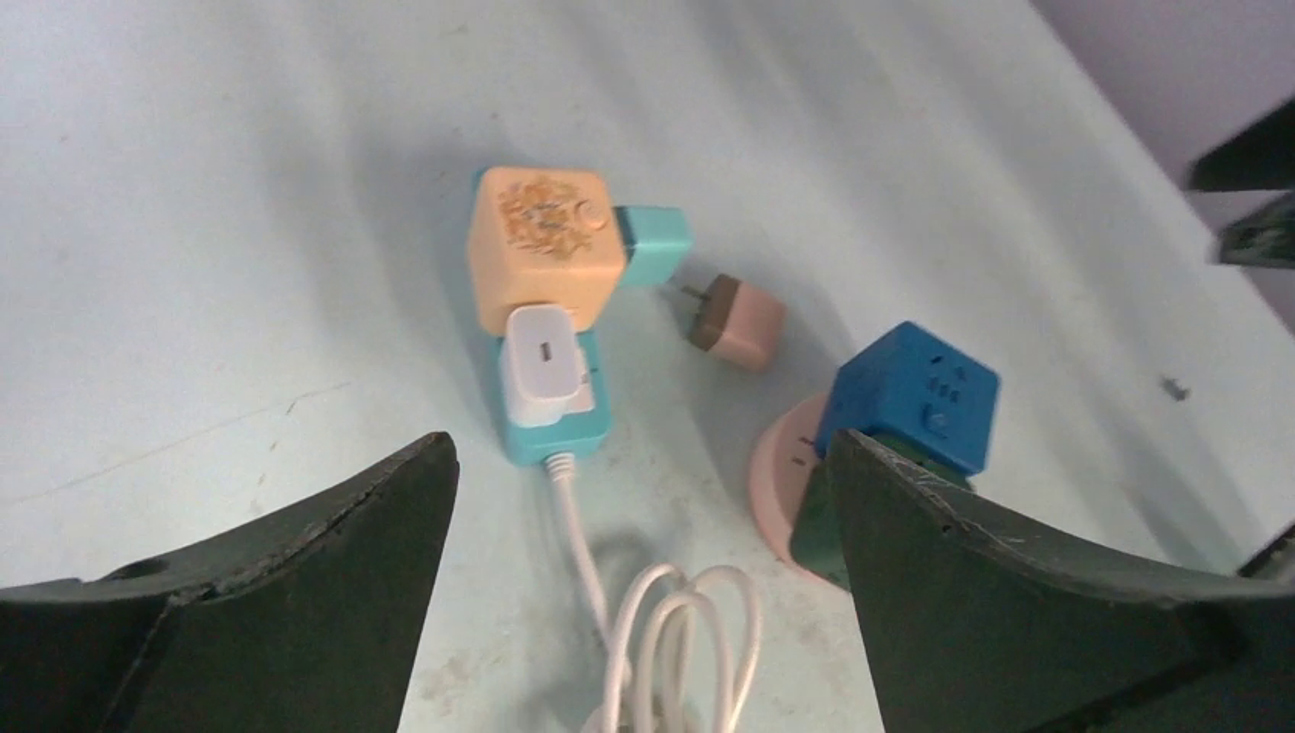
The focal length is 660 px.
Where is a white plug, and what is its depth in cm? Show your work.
Location: (541, 373)
Edges: (532, 306), (549, 424)
Size in the image = sqrt((549 - 532)^2 + (424 - 306)^2) = 119 px
True size ≈ 5.2 cm
Distance = focal length * true size / size in the image = 660 * 5.2 / 119 = 28.8 cm
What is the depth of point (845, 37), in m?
0.543
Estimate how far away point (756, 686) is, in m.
0.316
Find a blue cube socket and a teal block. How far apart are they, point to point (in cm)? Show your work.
Blue cube socket: pixel (915, 393), depth ≈ 30.2 cm
Teal block: pixel (654, 229), depth ≈ 31.9 cm
Offset across the image ≈ 14.4 cm
Depth offset = 31.9 - 30.2 = 1.7 cm
Distance = sqrt(offset across the image^2 + depth offset^2) = sqrt(14.4^2 + 1.7^2) = 14.5 cm
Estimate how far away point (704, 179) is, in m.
0.436
